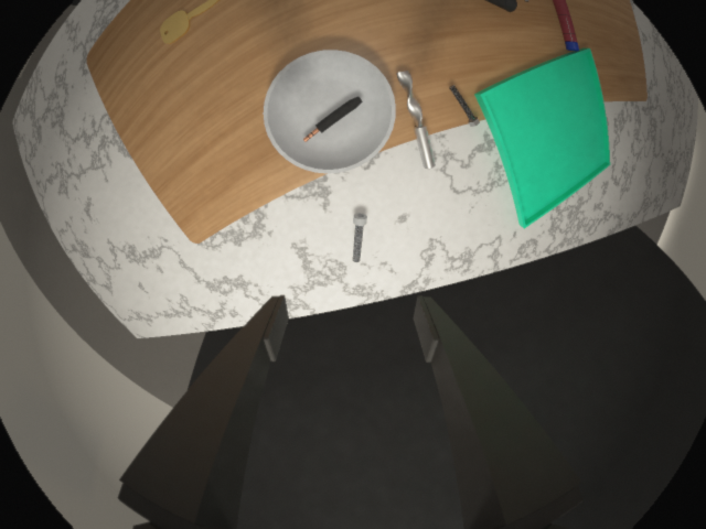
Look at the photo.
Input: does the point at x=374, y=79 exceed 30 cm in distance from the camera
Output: No.
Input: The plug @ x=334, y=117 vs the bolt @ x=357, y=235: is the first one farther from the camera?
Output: No.
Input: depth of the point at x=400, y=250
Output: 24.3 cm.
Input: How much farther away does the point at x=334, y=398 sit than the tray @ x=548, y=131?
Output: 22.2 cm.
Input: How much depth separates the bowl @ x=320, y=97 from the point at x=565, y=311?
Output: 22.3 cm.
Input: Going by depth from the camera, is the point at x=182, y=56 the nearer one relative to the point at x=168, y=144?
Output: Yes.
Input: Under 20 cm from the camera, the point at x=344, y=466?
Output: No.
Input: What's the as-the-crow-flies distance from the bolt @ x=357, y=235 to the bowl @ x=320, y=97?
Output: 12.3 cm.
